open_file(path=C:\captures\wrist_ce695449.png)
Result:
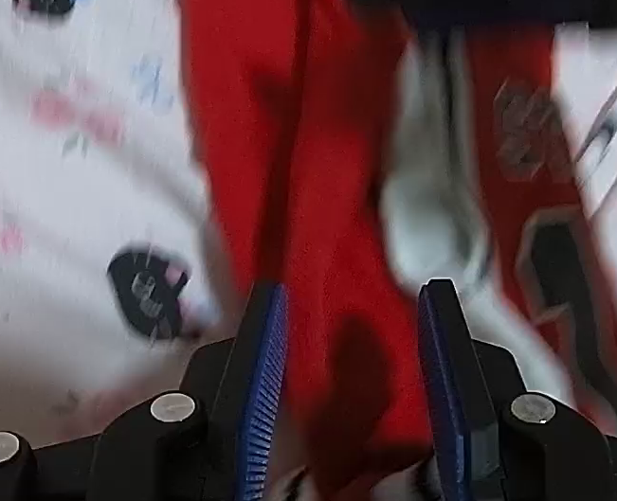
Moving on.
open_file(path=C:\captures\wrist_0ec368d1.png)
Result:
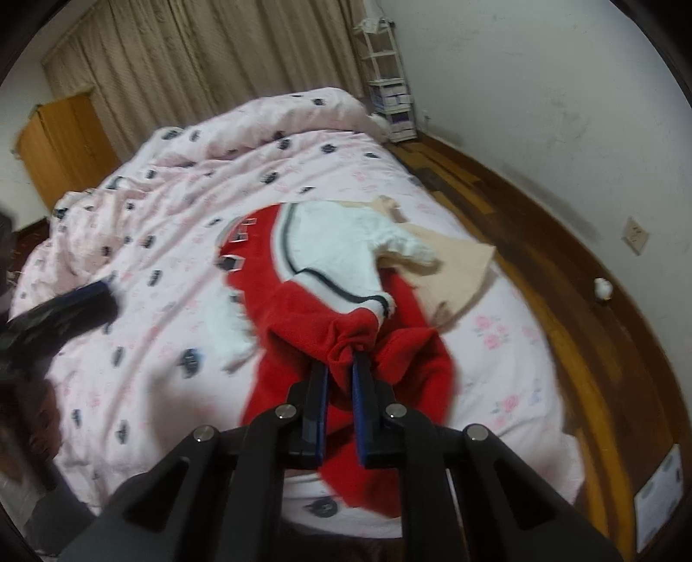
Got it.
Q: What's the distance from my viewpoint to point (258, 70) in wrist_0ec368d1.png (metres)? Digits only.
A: 1.32
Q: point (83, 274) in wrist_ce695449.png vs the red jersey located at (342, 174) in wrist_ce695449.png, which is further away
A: red jersey located at (342, 174) in wrist_ce695449.png
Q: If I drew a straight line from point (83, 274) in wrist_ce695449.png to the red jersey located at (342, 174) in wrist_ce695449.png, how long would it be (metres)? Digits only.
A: 0.08
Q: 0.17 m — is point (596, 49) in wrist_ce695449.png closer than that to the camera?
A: No.
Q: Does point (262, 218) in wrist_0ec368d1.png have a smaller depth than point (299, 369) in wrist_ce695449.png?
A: No.
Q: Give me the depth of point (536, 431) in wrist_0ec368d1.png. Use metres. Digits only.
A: 0.12
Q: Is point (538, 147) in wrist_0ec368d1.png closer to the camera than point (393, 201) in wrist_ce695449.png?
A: No.
